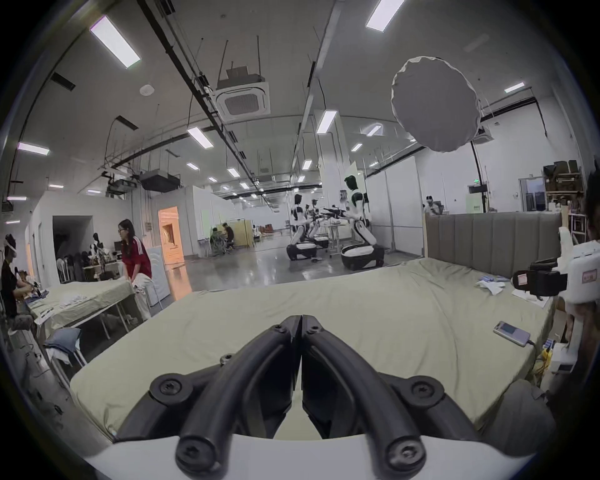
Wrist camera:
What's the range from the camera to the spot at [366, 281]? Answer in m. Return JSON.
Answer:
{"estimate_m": 1.02}
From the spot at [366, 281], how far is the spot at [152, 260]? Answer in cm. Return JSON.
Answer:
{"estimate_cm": 280}
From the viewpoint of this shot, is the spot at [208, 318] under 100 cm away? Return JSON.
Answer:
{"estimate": true}
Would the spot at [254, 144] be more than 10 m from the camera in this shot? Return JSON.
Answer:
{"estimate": false}
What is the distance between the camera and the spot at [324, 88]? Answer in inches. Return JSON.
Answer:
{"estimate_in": 172}
